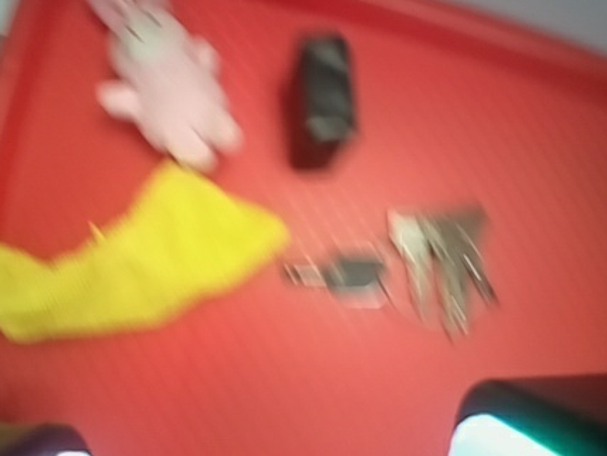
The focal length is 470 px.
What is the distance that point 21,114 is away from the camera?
220mm

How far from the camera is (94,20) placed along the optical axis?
234 millimetres

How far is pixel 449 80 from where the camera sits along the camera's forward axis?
24.7 centimetres

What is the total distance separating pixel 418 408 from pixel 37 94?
24.2 cm

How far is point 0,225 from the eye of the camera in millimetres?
213

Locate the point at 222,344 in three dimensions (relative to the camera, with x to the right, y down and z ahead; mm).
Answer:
(-37, 54, 213)

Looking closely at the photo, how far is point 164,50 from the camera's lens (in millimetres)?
204

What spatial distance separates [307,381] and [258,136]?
0.12 m

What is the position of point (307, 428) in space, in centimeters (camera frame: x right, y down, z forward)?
(0.2, 9.3, 21.2)

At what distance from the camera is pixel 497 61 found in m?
0.25

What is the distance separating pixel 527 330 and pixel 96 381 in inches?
8.27

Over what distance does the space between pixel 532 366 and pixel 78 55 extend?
0.903ft

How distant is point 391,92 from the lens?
24.2cm

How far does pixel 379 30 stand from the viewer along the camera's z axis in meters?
0.25

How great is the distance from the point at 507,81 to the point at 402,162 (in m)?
0.07

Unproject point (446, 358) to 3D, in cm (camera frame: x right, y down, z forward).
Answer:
(7.0, 6.3, 22.5)

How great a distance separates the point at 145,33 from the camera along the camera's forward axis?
8.03 inches

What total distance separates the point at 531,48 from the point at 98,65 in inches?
8.66
